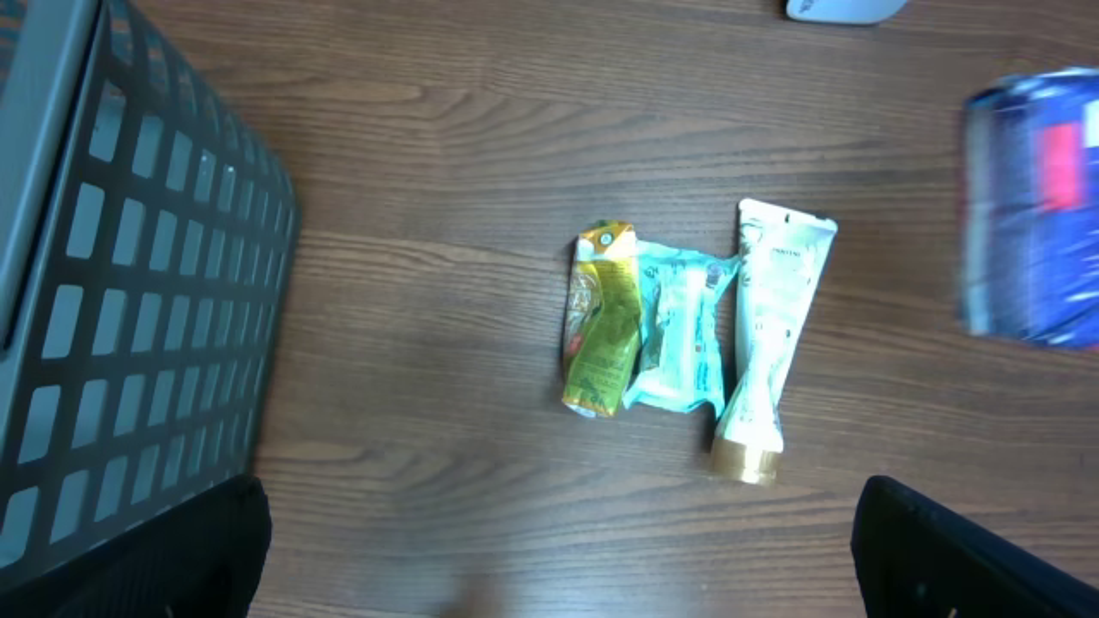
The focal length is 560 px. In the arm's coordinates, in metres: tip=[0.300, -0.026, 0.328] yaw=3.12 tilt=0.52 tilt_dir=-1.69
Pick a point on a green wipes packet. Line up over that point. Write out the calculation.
Green wipes packet: pixel (684, 275)
Going straight down, the gripper lands at: (526, 381)
Gap right in the image ≈ 0.111 m
Gap up in the image ≈ 0.079 m
Image right, in the arm's axes = (cos(yaw), sin(yaw)) = (cos(3.12), sin(3.12)) = (-1.000, 0.022)
Image up, in the arm's axes = (-sin(yaw), cos(yaw)) = (-0.022, -1.000)
Move = gap right · image right + gap up · image up = 0.111 · (-1.000, 0.022) + 0.079 · (-0.022, -1.000) = (-0.113, -0.077) m
Goal = tip + move = (0.300, -0.026) + (-0.113, -0.077) = (0.187, -0.103) m
Length of the move = √((-0.113)² + (-0.077)²) = 0.137 m
Lined up to begin with (within 0.02 m)? 0.137 ≥ 0.02, so no
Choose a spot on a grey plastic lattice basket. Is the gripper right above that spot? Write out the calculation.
Grey plastic lattice basket: pixel (150, 220)
Going straight down, the gripper lands at: (526, 381)
Gap right in the image ≈ -0.160 m
Gap up in the image ≈ 0.079 m
Image right, in the arm's axes = (cos(yaw), sin(yaw)) = (cos(3.12), sin(3.12)) = (-1.000, 0.022)
Image up, in the arm's axes = (-sin(yaw), cos(yaw)) = (-0.022, -1.000)
Move = gap right · image right + gap up · image up = -0.160 · (-1.000, 0.022) + 0.079 · (-0.022, -1.000) = (0.158, -0.083) m
Goal = tip + move = (0.300, -0.026) + (0.158, -0.083) = (0.458, -0.109) m
Length of the move = √(0.158² + (-0.083)²) = 0.178 m
Lined up (within 0.02 m)? 0.178 ≥ 0.02, so no
